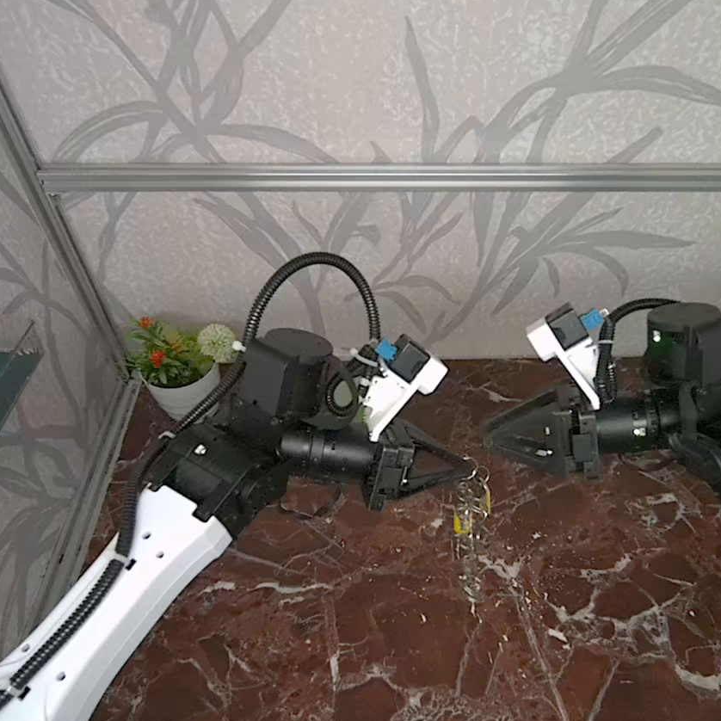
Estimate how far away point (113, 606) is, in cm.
42.4
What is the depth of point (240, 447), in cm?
49.2
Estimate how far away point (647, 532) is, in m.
1.00
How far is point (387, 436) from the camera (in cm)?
54.2
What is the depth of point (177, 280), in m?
1.12
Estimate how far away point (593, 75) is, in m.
0.87
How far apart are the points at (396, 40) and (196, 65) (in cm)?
27.2
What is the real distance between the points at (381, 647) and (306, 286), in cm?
63.1
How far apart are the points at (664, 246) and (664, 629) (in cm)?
62.6
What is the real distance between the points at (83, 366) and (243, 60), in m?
0.60
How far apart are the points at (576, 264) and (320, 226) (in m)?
0.45
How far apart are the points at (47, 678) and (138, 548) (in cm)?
9.4
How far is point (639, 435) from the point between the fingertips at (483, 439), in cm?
13.9
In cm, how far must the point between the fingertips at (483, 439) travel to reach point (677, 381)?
17.7
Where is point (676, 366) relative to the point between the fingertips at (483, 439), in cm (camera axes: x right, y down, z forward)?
15.1, -6.4, -7.7
